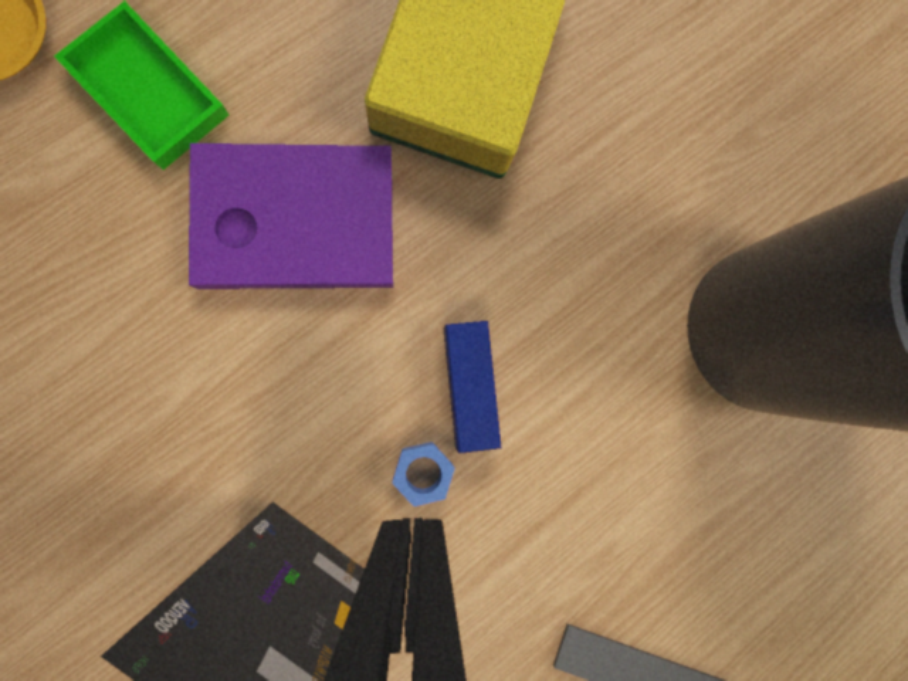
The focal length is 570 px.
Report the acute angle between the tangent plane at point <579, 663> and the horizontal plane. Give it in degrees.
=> 0 degrees.
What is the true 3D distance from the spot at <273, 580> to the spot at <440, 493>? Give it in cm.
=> 9 centimeters.
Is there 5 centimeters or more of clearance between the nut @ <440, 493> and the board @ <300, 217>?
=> Yes.
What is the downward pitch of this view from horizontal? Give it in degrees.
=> 84 degrees.
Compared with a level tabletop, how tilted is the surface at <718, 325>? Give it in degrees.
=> 88 degrees.
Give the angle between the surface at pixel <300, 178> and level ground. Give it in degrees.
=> 0 degrees.
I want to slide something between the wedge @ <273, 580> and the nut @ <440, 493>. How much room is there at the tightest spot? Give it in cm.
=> 4 centimeters.
